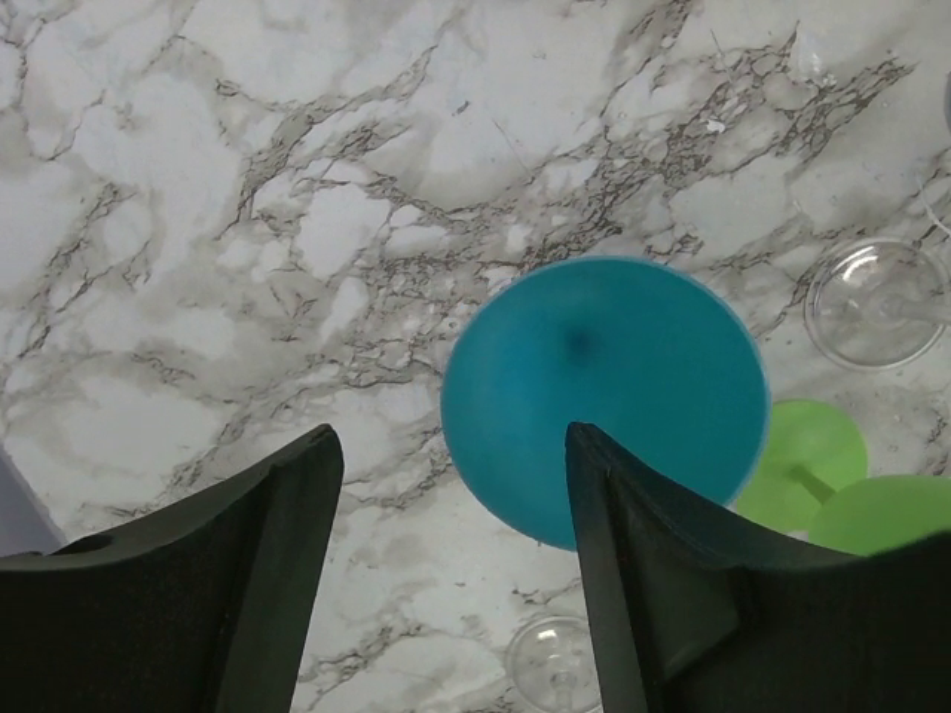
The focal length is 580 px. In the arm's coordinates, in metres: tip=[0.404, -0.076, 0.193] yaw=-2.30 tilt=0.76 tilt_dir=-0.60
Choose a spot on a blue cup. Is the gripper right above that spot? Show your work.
Blue cup: pixel (618, 345)
Where the gripper would land: (458, 427)
Error right in the image ≈ 0.052 m
Error up in the image ≈ 0.015 m
Image right, in the arm's axes = (cos(yaw), sin(yaw)) = (cos(-2.30), sin(-2.30)) = (-0.666, -0.746)
Image up, in the arm's axes = (-sin(yaw), cos(yaw)) = (0.746, -0.666)
Move = error right × image right + error up × image up = 0.052 × (-0.666, -0.746) + 0.015 × (0.746, -0.666) = (-0.023, -0.049) m
Target = tip + move = (0.404, -0.076) + (-0.023, -0.049) = (0.381, -0.125) m
Length of the move = √((-0.023)² + (-0.049)²) = 0.054 m
Lined up (within 0.02 m)? 0.054 ≥ 0.02, so no
